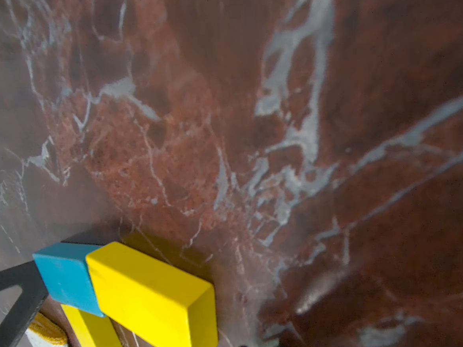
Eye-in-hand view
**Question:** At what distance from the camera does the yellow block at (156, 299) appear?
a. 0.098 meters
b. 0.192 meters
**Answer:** a.

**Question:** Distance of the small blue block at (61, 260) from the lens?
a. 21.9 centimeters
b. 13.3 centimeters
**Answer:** b.

